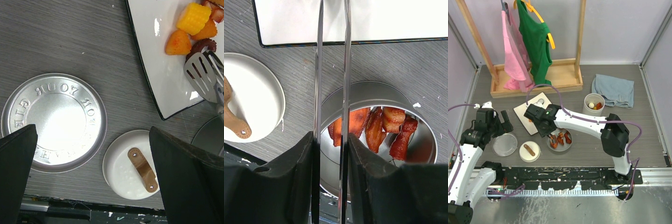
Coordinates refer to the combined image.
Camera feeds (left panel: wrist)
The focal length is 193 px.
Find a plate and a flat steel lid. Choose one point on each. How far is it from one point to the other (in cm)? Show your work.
Plate: at (169, 82), depth ≈ 27.3 cm
Flat steel lid: at (54, 121), depth ≈ 26.5 cm
Offset across the image ≈ 17.0 cm
Depth offset = 27.3 - 26.5 = 0.8 cm
Total distance = √(offset across the image² + depth offset²) = √(17.0² + 0.8²) = 17.0 cm
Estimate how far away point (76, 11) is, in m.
0.244
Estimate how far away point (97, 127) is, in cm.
27.8
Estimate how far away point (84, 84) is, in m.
0.261
